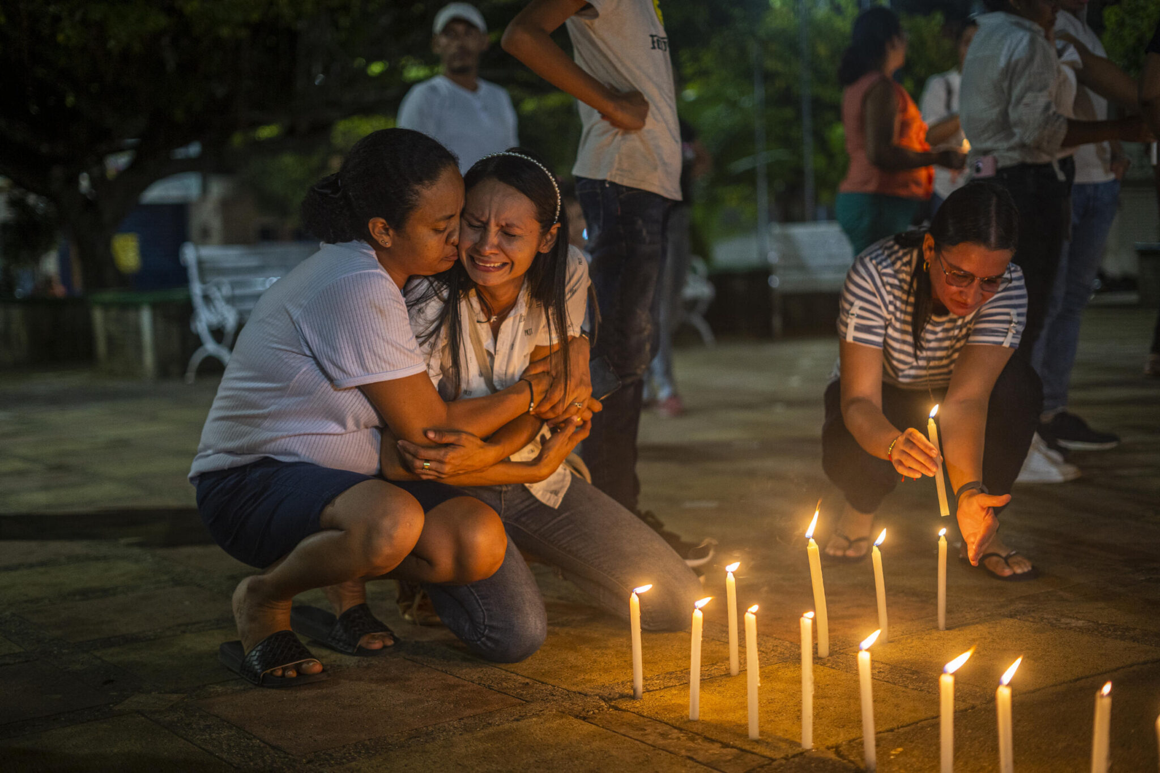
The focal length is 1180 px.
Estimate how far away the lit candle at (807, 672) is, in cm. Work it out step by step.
Edges: (806, 611), (806, 749)
Real size: about 25.3 cm
Apparent size = 749 - 611 = 138 px
Depth = focal length * real size / apparent size = 1180 * 25.3 / 138 = 216.3 cm
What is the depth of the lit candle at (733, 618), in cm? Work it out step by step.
Edges: (733, 562), (732, 675)
Real size: about 23.4 cm
Apparent size = sqrt((733 - 732)^2 + (675 - 562)^2) = 113 px
Depth = focal length * real size / apparent size = 1180 * 23.4 / 113 = 244.4 cm
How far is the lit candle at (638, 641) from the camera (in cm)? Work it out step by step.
Edges: (644, 584), (635, 699)
Real size: about 24.4 cm
Apparent size = sqrt((644 - 635)^2 + (699 - 584)^2) = 115 px
Depth = focal length * real size / apparent size = 1180 * 24.4 / 115 = 250.4 cm
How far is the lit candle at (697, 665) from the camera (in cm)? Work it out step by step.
Edges: (702, 597), (690, 719)
Real size: about 24.5 cm
Apparent size = sqrt((702 - 690)^2 + (719 - 597)^2) = 123 px
Depth = focal length * real size / apparent size = 1180 * 24.5 / 123 = 235.0 cm
